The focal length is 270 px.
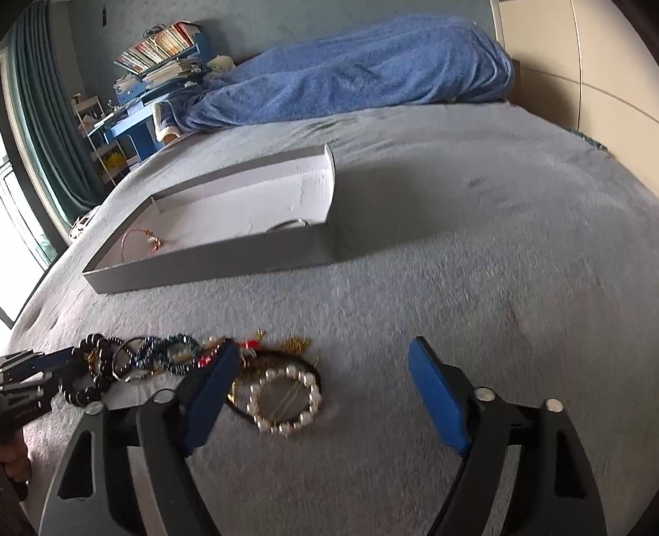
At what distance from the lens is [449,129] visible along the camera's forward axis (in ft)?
1.45

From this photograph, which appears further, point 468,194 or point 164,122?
point 164,122

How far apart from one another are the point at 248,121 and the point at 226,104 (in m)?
0.13

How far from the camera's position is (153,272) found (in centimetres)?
20.2

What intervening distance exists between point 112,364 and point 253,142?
22.34 inches

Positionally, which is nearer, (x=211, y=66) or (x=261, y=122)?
(x=261, y=122)

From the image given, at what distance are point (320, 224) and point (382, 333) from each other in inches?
3.15

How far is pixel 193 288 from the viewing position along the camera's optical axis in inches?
8.15

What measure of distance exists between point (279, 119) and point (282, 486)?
96.4 centimetres

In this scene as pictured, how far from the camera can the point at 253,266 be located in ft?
0.65

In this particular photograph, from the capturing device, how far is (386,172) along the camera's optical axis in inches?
12.12

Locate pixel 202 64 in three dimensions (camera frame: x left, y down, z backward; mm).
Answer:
(755, -1250, -1119)

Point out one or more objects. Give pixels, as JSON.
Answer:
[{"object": "pale wardrobe", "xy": [584, 69]}]

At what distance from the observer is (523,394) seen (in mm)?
97

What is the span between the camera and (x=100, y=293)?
0.748 feet

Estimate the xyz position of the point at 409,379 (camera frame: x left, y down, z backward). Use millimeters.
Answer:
(-41, 56, -122)

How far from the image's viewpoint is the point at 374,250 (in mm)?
202

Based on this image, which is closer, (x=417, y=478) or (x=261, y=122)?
(x=417, y=478)
